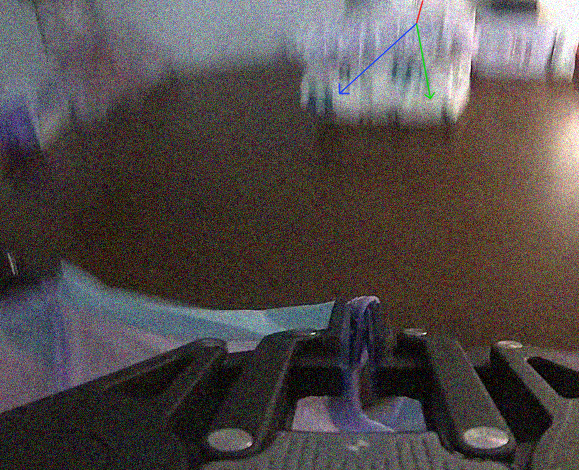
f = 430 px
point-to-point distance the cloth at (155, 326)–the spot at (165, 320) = 0.7 cm.
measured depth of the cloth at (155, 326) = 23.0 cm.
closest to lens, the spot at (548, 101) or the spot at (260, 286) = The spot at (260, 286).
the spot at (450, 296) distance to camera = 20.4 cm.
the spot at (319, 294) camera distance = 22.8 cm.
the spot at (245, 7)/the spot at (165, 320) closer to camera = The spot at (165, 320).
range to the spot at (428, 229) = 24.8 cm.
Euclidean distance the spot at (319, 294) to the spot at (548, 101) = 29.9 cm.
